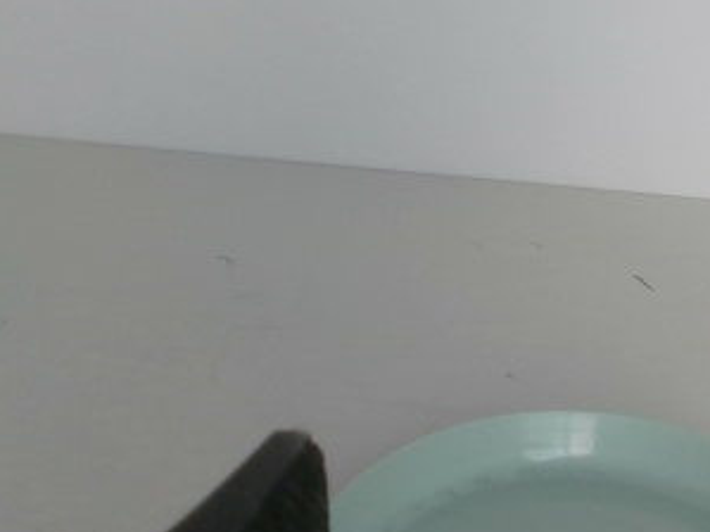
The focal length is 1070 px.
**What's the 3D distance the green bowl near 552,526 to pixel 153,523? Answer in a sentence.**
The green bowl near 552,526 and pixel 153,523 sit about 5.5 inches from each other.

**If I'm looking through this camera, how far away is the green bowl near 552,526? Answer in a sentence.**
From the viewpoint of this photo, the green bowl near 552,526 is 14.8 inches away.

**what is distance between pixel 32,86 and pixel 243,198
Answer in a sentence.**
The distance separating pixel 32,86 and pixel 243,198 is roughly 6.6 inches.

**Work out how far pixel 708,317 is from the camera's viewpoint. Answer in a sentence.**
The image puts pixel 708,317 at a depth of 20.4 inches.

**Distance of pixel 17,176 from the lens? Answer in a sentence.**
The scene depth at pixel 17,176 is 25.6 inches.

